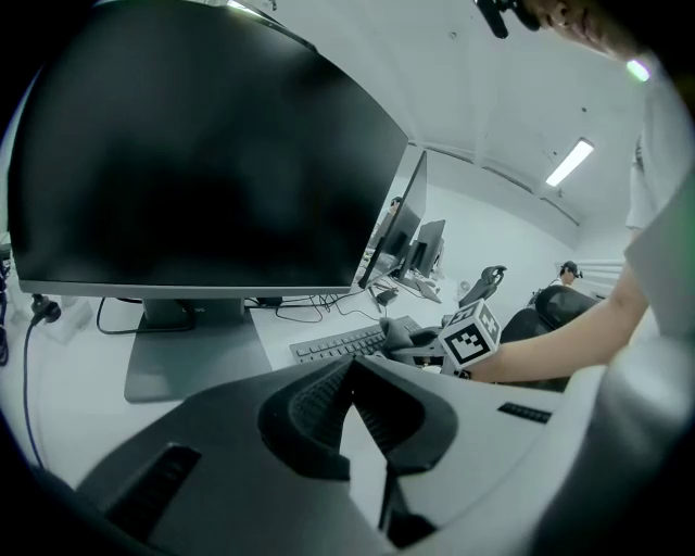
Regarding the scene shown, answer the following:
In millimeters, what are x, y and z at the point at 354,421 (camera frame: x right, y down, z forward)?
(7, 214, 196)

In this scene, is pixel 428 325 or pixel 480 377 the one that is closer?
pixel 480 377

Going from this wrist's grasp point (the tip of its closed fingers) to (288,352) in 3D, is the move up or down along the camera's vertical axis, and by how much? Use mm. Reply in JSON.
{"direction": "down", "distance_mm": 85}

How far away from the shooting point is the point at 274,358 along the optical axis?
249mm

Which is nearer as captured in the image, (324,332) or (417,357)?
(417,357)

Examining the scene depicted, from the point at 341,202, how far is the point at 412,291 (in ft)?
2.77

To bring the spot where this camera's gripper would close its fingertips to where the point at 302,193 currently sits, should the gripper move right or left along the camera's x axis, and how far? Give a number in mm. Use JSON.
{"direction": "left", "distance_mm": 66}

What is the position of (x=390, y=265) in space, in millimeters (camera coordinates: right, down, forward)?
(162, -48, 645)

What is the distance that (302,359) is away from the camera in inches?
9.70

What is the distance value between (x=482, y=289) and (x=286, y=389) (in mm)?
1370

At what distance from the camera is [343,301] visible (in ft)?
1.77

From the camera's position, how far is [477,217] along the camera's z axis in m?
2.78

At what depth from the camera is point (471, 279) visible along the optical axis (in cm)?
287.4

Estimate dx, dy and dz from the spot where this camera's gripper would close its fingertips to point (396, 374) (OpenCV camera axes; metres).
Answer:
(0.017, -0.002, -0.032)

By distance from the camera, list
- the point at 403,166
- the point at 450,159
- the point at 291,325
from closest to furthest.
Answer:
the point at 291,325, the point at 450,159, the point at 403,166

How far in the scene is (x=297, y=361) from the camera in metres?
0.24

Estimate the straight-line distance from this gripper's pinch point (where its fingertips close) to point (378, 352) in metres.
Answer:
0.25

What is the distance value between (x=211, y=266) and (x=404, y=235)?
22.56 inches

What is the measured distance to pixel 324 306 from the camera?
18.22 inches

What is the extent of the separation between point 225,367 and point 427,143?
15.599ft

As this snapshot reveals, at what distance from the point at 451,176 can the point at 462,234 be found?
1366mm

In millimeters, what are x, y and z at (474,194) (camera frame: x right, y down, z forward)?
(2631, -1754, 2777)

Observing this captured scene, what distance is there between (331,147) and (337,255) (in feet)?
0.53

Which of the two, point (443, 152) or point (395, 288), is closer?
point (395, 288)

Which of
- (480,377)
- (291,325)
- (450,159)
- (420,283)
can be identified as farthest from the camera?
(450,159)

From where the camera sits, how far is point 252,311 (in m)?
0.33

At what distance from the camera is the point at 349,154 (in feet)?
0.63
